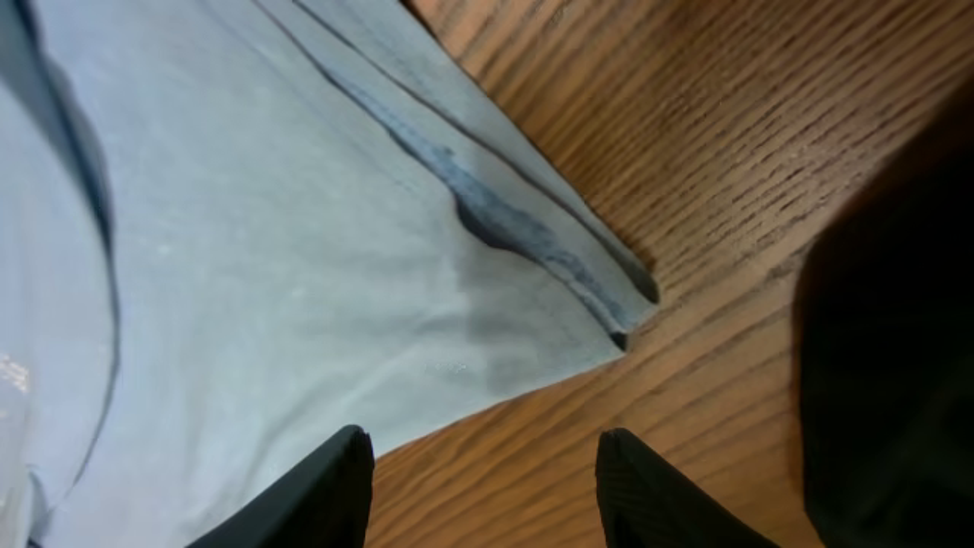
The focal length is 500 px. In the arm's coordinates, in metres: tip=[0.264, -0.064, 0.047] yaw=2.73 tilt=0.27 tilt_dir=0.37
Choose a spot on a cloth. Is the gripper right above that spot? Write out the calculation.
Cloth: at (329, 264)
Where the gripper would land: (520, 286)
Gap right in the image: about -0.058 m
Gap up in the image: about 0.000 m
Image right, in the arm's axes = (cos(yaw), sin(yaw)) = (cos(2.73), sin(2.73)) = (-0.916, 0.400)
Image up, in the arm's axes = (-sin(yaw), cos(yaw)) = (-0.400, -0.916)
Move = gap right * image right + gap up * image up = -0.058 * (-0.916, 0.400) + 0.000 * (-0.400, -0.916) = (0.053, -0.023) m
Target = tip + move = (0.264, -0.064) + (0.053, -0.023) = (0.317, -0.087) m
Distance to move = sqrt(0.053^2 + (-0.023)^2) = 0.058 m
Lined up (within 0.02 m)? 0.058 >= 0.02, so no
